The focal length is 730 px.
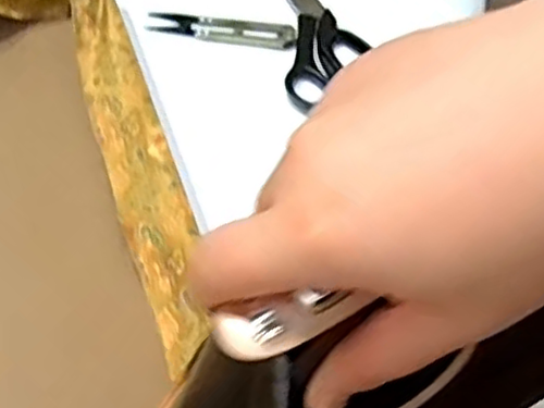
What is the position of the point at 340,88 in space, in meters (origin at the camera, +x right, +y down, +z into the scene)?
(0.019, -0.033, 0.218)

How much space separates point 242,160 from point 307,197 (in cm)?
28.0

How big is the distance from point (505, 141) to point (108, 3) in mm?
357

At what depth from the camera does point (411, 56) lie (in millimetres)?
213

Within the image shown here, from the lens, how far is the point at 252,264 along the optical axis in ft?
0.698

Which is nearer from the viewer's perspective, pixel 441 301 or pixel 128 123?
pixel 441 301

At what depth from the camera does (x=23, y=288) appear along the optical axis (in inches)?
16.90

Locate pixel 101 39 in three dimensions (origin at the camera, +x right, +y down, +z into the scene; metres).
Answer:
(-0.111, -0.107, 0.474)

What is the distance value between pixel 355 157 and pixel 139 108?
259mm

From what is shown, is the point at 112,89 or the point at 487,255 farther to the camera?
the point at 112,89

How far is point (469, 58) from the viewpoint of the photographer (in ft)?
0.670

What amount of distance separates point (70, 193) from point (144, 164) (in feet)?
0.232

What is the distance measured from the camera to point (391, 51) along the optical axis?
0.718 ft

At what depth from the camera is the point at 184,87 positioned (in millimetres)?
499

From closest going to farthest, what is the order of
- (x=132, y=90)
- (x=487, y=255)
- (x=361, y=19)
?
(x=487, y=255), (x=132, y=90), (x=361, y=19)

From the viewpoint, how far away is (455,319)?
0.216 meters

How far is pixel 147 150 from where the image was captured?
42.4 cm

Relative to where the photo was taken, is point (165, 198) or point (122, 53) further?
point (122, 53)

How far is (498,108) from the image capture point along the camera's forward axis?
7.80 inches

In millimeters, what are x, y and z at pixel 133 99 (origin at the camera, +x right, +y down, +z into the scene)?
(-84, -63, 442)

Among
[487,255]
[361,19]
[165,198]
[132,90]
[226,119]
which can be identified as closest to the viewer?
[487,255]

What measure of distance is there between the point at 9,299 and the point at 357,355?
0.853 feet

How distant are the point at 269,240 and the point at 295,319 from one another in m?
0.034
